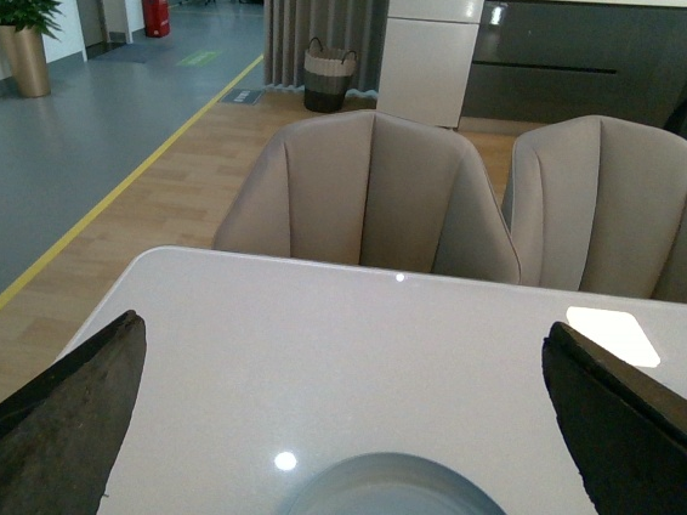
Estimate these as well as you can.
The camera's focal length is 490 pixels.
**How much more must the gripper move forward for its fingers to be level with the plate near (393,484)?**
Measured along the approach axis, the fingertips are short of the plate near (393,484) by 18.1 cm.

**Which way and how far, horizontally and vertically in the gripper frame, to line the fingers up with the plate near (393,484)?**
To line the gripper up with the plate near (393,484) in its own frame, it should move 7.7 cm to the right and 34.0 cm down.

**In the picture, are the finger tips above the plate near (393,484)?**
Yes.

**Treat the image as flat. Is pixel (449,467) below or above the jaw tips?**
Pixel (449,467) appears below the jaw tips in the image.

